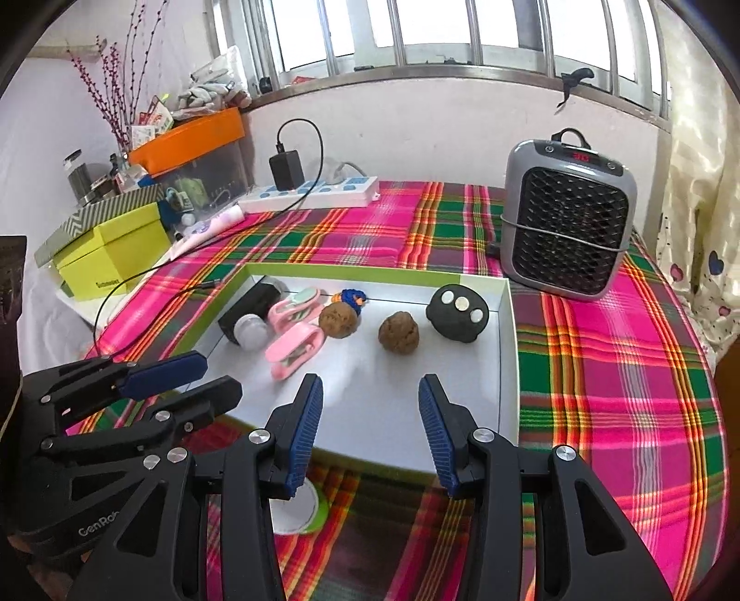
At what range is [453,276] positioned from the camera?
0.206 metres

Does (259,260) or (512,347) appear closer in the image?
(512,347)

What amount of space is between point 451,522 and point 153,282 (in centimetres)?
46.6

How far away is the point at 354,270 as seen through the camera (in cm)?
23.0

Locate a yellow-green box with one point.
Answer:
(110, 249)

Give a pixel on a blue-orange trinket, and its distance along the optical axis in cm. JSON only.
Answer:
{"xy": [353, 298], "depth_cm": 22.8}

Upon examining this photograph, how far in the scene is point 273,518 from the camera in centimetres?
10.3

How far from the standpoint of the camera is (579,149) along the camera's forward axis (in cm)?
14.5

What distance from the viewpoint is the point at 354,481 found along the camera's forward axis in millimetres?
141

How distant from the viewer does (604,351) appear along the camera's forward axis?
171 mm

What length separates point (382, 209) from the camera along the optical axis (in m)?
0.392

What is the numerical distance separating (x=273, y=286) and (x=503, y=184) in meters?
0.463

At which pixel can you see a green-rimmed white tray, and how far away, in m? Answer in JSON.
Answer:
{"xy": [506, 352], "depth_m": 0.171}

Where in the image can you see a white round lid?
(295,504)

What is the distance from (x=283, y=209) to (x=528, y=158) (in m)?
0.383

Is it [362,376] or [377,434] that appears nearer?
[377,434]

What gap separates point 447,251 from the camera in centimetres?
29.1

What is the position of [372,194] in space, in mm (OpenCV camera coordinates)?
(6, -179, 415)

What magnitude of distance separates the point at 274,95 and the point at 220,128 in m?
0.141

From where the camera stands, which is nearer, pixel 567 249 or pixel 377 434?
pixel 377 434

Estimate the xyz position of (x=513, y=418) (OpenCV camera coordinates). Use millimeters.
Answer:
(75, 56, 127)

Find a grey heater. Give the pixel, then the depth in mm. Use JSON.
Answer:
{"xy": [567, 218], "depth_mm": 171}
